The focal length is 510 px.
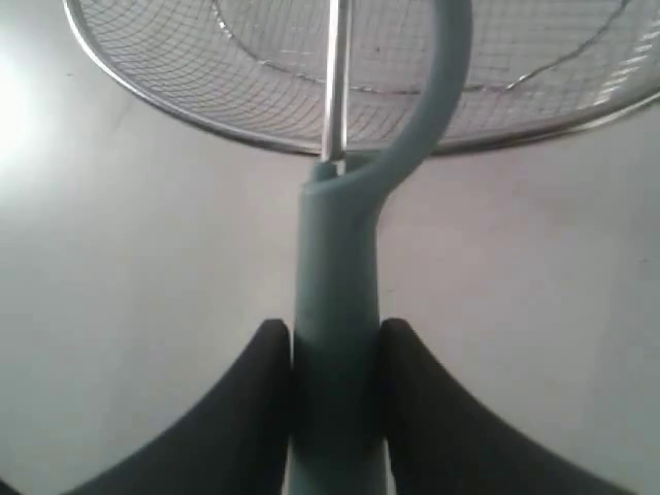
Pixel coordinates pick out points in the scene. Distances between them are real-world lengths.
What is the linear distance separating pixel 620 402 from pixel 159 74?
0.24m

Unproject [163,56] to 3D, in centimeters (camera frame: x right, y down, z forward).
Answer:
(-8.7, -9.0, 26.9)

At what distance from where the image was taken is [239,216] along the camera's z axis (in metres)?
0.27

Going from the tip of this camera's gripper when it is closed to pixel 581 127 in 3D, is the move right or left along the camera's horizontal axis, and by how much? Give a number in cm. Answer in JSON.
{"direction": "right", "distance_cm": 7.4}

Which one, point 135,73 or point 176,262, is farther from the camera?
point 176,262

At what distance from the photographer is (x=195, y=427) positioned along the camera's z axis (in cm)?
7.8

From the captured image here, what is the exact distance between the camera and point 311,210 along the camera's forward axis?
10.6 centimetres

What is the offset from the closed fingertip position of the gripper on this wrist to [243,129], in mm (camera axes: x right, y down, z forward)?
(-35, -72, 81)

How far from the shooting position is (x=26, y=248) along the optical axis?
342mm

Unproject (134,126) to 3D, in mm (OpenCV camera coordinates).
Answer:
(-118, -61, 310)

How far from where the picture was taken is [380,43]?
0.25m

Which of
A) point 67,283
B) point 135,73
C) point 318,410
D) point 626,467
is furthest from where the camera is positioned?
point 67,283

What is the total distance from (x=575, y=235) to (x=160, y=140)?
0.742 feet

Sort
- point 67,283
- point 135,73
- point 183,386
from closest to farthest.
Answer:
point 135,73, point 183,386, point 67,283

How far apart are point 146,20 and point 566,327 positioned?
25.7 centimetres

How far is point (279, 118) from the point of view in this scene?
23.2cm

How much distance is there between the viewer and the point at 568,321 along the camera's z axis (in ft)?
0.65

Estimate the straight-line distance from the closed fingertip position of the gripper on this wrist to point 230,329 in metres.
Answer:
0.15

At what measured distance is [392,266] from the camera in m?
0.23

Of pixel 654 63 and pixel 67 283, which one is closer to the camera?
pixel 654 63

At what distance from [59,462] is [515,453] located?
12.92 inches

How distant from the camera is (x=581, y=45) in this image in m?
0.21

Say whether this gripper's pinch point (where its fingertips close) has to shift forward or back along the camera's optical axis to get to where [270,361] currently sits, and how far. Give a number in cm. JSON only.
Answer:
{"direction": "back", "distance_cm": 2.1}

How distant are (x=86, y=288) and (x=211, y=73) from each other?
15.4cm

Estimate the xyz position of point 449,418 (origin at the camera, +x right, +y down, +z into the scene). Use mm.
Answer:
(18, 28, 75)

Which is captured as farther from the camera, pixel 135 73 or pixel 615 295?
pixel 135 73

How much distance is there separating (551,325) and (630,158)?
2.80 inches
